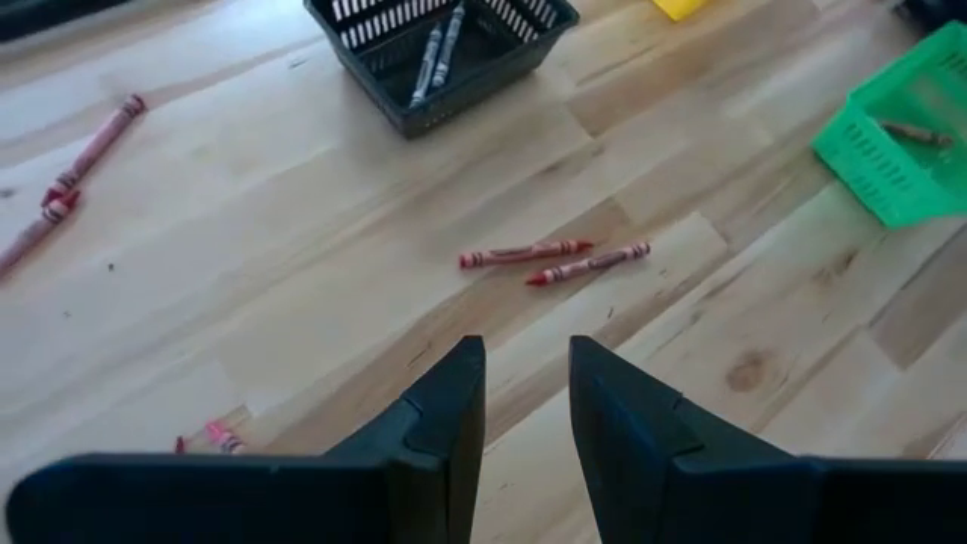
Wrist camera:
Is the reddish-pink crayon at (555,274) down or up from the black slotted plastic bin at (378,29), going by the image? down
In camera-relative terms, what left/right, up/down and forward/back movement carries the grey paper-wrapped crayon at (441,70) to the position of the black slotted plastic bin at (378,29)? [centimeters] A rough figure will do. 5 to the left, 3 up, 0 forward
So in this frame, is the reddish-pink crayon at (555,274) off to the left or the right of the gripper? right
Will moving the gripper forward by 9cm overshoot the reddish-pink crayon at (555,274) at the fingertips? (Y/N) N
